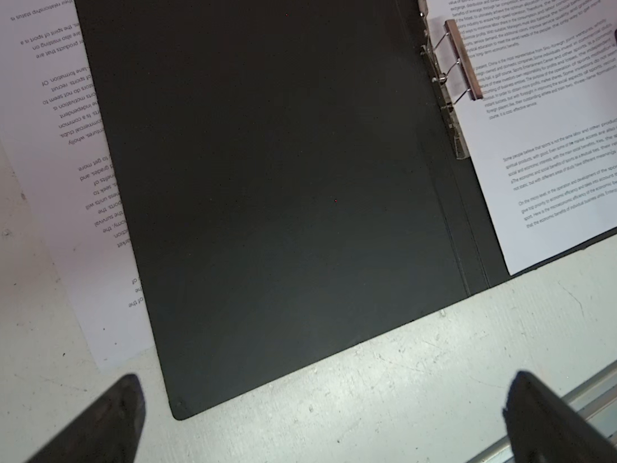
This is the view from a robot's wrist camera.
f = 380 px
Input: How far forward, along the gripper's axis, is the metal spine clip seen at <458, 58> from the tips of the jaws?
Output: 271 mm
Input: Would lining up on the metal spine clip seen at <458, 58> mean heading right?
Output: yes
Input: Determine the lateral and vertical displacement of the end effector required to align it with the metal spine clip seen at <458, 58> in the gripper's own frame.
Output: right by 122 mm / up by 34 mm
